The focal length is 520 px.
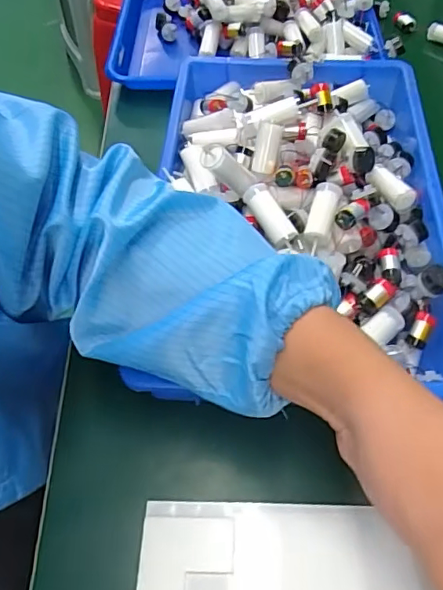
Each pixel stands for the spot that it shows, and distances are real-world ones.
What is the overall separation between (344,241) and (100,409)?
225mm

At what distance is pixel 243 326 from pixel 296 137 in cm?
22.3

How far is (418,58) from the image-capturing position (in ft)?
2.268

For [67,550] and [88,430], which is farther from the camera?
[88,430]

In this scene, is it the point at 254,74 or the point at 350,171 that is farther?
the point at 254,74

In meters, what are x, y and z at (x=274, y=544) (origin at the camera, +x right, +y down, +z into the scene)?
(0.035, 0.160, 0.352)

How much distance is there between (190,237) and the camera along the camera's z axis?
0.317 m

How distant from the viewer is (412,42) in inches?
26.40

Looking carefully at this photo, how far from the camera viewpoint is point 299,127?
431mm

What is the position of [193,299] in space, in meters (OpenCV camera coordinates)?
(-0.016, 0.002, 0.297)

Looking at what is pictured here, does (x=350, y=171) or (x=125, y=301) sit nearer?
(x=125, y=301)

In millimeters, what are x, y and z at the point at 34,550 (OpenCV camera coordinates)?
(-123, 167, 370)

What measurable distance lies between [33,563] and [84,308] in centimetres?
17.7

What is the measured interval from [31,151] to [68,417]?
0.683 ft

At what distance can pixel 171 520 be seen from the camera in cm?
36.2

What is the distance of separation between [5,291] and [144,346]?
85 mm

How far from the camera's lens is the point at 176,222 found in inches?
12.58

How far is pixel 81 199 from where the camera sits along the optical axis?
0.317 meters

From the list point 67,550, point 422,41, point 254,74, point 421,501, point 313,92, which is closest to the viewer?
point 421,501

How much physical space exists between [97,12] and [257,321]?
1297 mm

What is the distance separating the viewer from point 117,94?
607 millimetres

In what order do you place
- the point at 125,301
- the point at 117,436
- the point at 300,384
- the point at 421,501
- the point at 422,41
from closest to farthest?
the point at 421,501, the point at 300,384, the point at 125,301, the point at 117,436, the point at 422,41

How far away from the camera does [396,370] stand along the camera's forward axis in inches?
10.68
